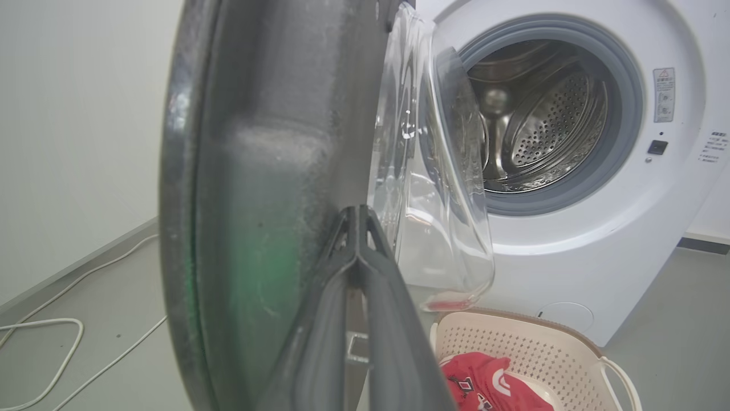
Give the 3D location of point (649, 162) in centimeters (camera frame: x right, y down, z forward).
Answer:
(47.2, -5.7, 44.2)

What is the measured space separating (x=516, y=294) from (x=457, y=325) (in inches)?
6.36

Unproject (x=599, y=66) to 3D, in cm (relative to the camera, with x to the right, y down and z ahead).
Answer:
(36.3, -20.2, 41.7)

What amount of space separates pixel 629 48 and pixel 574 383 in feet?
1.881

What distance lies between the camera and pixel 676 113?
402 millimetres

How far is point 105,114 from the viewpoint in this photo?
2.377 ft

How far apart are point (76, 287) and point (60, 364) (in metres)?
0.269

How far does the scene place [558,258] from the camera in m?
0.542

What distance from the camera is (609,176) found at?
0.471m

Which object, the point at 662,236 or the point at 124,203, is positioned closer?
the point at 662,236

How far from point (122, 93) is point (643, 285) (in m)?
1.304

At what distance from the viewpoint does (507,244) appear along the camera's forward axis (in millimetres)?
575

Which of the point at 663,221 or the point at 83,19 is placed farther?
the point at 83,19

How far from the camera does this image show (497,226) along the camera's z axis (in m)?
0.568

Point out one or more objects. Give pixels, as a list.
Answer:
- door (256, 189)

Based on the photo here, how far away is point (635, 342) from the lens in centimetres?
65.0

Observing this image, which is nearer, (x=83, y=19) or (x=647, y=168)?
(x=647, y=168)

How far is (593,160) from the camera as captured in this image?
1.589 ft
